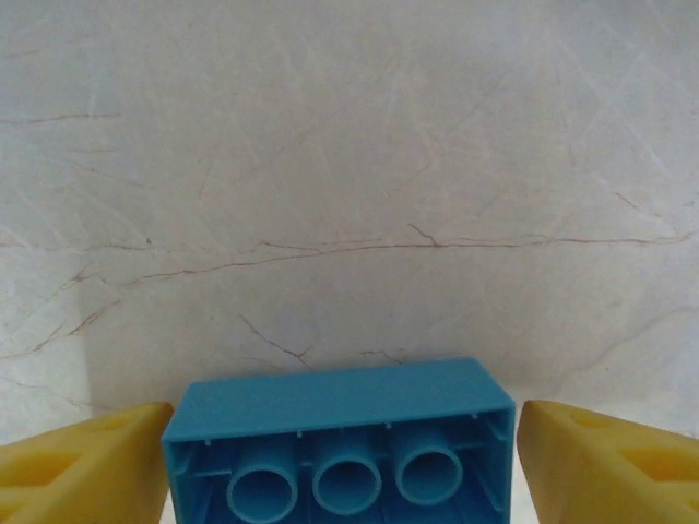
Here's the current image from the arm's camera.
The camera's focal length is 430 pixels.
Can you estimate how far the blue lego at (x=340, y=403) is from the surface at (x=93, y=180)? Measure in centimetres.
6.5 centimetres.

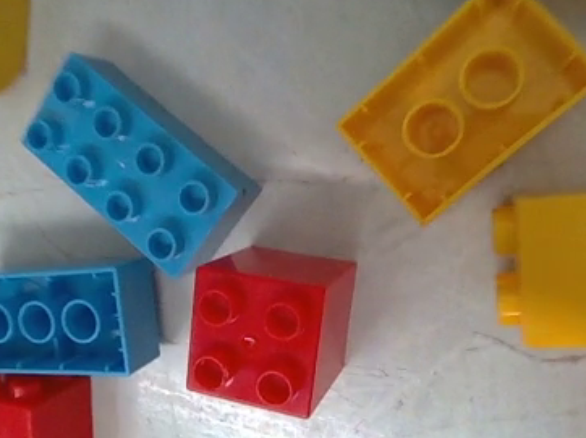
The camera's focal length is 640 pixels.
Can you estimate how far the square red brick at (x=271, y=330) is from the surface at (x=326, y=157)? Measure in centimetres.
5.6 centimetres.

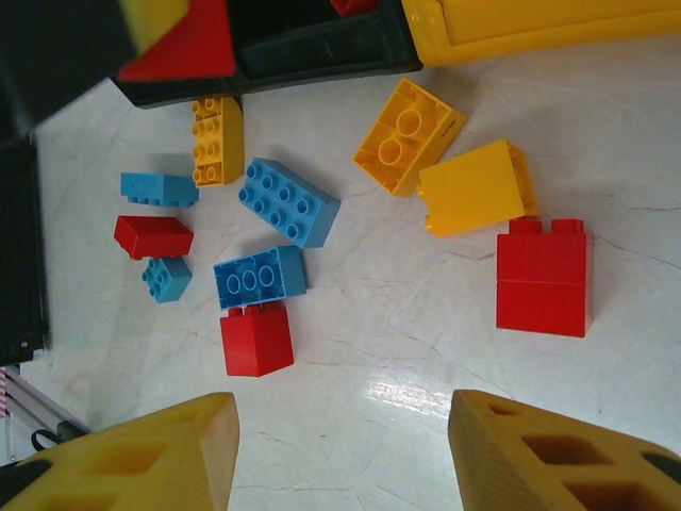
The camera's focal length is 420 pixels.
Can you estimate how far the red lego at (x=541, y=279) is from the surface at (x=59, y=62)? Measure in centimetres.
16.7 centimetres.

